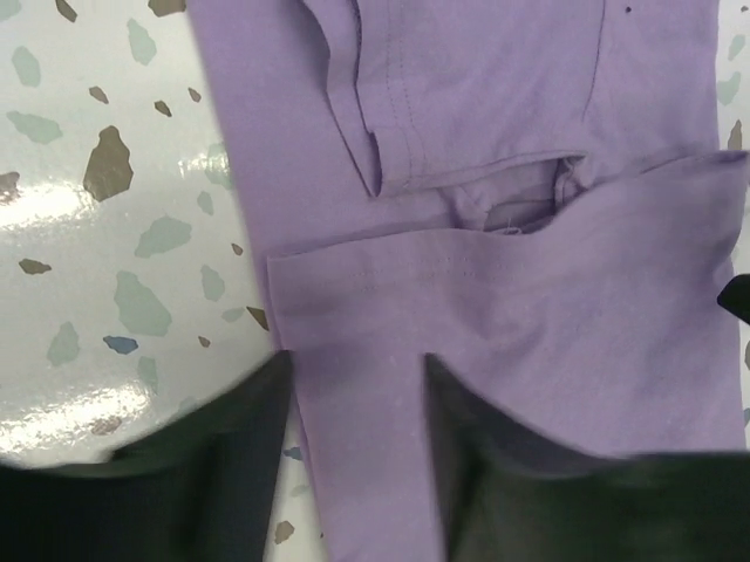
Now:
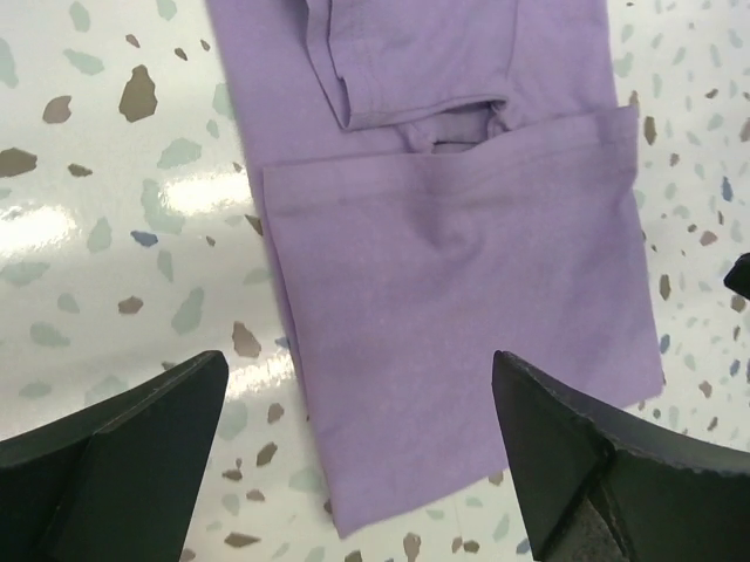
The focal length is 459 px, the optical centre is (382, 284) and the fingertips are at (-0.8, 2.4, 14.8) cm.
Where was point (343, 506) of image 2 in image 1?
out of view
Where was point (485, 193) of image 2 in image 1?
[549, 272]
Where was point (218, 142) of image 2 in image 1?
[213, 219]
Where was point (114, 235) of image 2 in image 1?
[82, 343]
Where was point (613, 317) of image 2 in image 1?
[694, 410]
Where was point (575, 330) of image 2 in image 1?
[646, 424]
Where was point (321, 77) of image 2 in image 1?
[345, 132]
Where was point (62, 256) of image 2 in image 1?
[17, 372]
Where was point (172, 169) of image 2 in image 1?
[154, 257]
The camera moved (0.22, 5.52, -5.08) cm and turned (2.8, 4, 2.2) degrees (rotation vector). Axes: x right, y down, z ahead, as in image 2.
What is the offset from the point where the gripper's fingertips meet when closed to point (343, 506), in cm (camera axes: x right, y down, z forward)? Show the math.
Same point in image 1: out of view, so can't triangulate
Depth ~ 25.9 cm
Right of the camera = (x - centre x) * depth / focal length = (343 - 382) * 25.9 / 459 = -2.2 cm
Down from the camera = (y - centre y) * depth / focal length = (506 - 284) * 25.9 / 459 = 12.5 cm
From the fingertips = (right, down, depth) - fingertips = (-2.2, 12.5, 25.9) - (-0.8, 2.4, 14.8) = (-1.4, 10.1, 11.1) cm
Would closing now pinch that exact spot? no
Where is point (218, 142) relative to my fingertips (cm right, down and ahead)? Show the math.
Same point in image 1: (213, 219)
Lens distortion: small
Without the rotation = (213, 219) rotated by (-2.8, -4, -2.2) degrees = (175, 247)
Shift in y = 247 - 142 = 105 px
Pixels from centre = 247 - 284 = -37 px
Depth = (focal length * move down - pixels from centre * move ahead) / shift = (459 * 5.52 - (-37) * (-5.08)) / 105 = (2533.68 - 187.96) / 105 = 2345.72 / 105 = 22.3 cm
Right of the camera = (x - centre x) * depth / focal length = (218 - 382) * 22.3 / 459 = -8.0 cm
Down from the camera = (y - centre y) * depth / focal length = (142 - 284) * 22.3 / 459 = -6.9 cm
From the fingertips = (right, down, depth) - fingertips = (-8.0, -6.9, 22.3) - (-0.8, 2.4, 14.8) = (-7.2, -9.3, 7.5) cm
Would closing now pinch that exact spot? no
